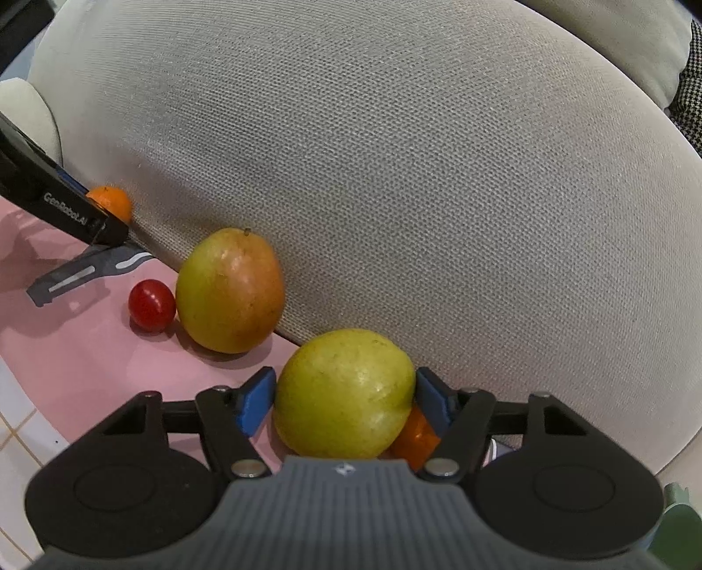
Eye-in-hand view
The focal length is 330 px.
Is it more than 40 cm from the camera to the cherry tomato located at (152,305)?
1) No 2) Yes

1)

I'd like the distance from the camera to the yellow-green pear located at (345,395).
1) 24.0 cm 2) 5.3 cm 3) 11.2 cm 4) 51.1 cm

3)

Any idea how far the cherry tomato located at (152,305) is from the yellow-green pear located at (345,395)?
1) 5.2 cm 2) 11.2 cm

2)

From the viewpoint of this shot, is the grey woven cushion located at (439,176) under 10 cm away?
1) Yes 2) No

2)

Tell me the distance between the camera and the orange fruit located at (413,439).
1) 14.6 cm 2) 9.9 cm

1)

Report the point-to-point distance between the spot at (634,249) and the spot at (331,142).
1) 33.7 cm 2) 9.4 cm 3) 64.0 cm 4) 17.8 cm

4)

Is the spot at (202,290) out past 7 cm from the camera?
1) No 2) Yes

2)

Tell me how far it is between the grey woven cushion located at (439,176) and the spot at (494,491).
1) 13.7 cm 2) 33.1 cm 3) 21.3 cm

1)

